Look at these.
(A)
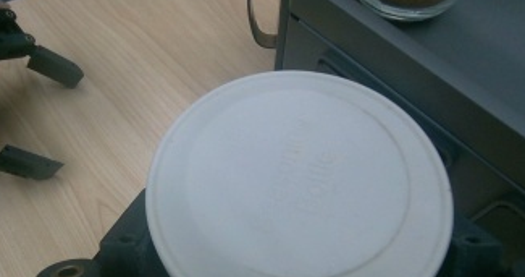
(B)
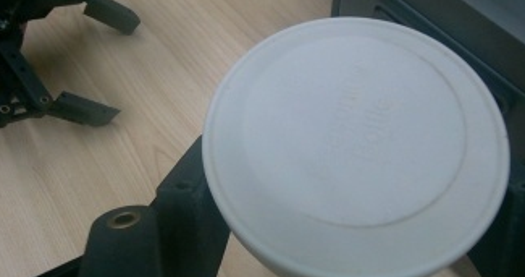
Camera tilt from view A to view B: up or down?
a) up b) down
b
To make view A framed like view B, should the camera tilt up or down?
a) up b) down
b
